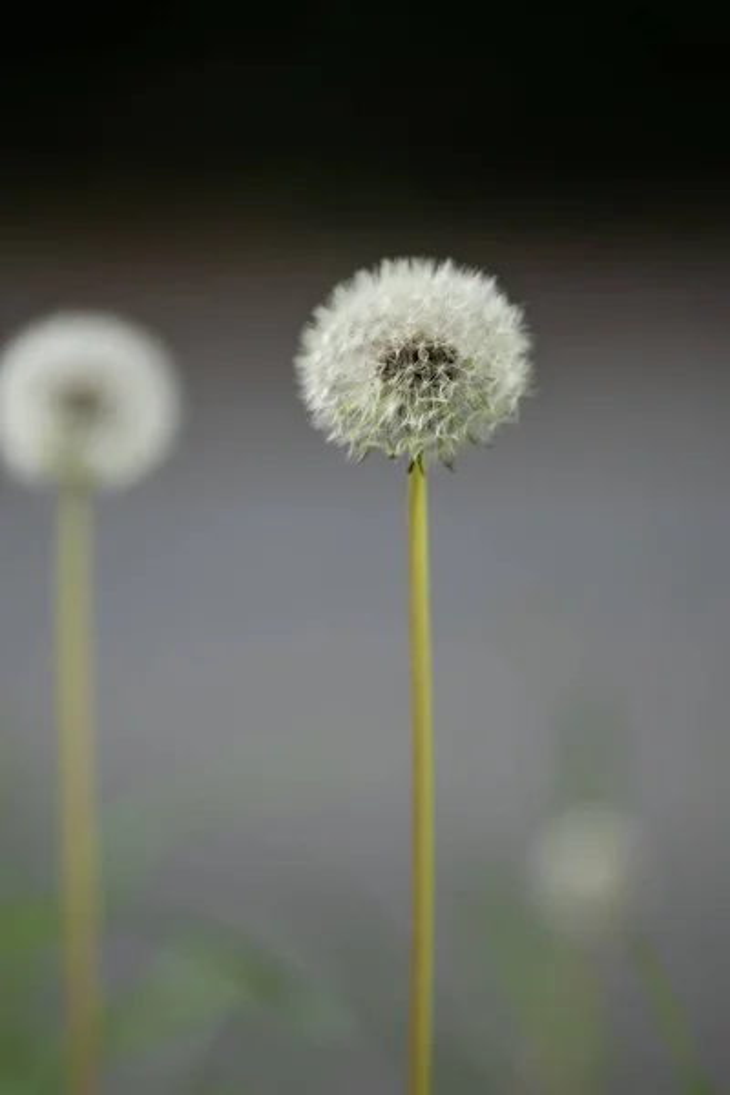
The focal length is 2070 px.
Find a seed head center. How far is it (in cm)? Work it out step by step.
Location: (420, 364)
Opposite edges: (382, 364), (457, 364)
Span in pixels = 457 - 382 = 75 px
Physical span ≈ 1.5 cm
Depth = focal length * physical span / span in pixels = 2070 * 1.5 / 75 = 41.4 cm
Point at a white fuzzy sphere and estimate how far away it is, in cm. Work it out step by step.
Location: (415, 360)
Opposite edges: (298, 376), (528, 344)
Span in pixels = sqrt((528 - 298)^2 + (376 - 344)^2) = 232 px
Physical span ≈ 4.6 cm
Depth = focal length * physical span / span in pixels = 2070 * 4.6 / 232 = 41.0 cm
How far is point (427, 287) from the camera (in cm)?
41.5
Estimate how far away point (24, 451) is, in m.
0.543
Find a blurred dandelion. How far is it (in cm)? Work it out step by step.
Location: (584, 871)
Opposite edges: (573, 938), (597, 803)
Span in pixels = sqrt((597 - 573)^2 + (938 - 803)^2) = 137 px
Physical span ≈ 3.6 cm
Depth = focal length * physical span / span in pixels = 2070 * 3.6 / 137 = 54.4 cm
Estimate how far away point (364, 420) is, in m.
0.401
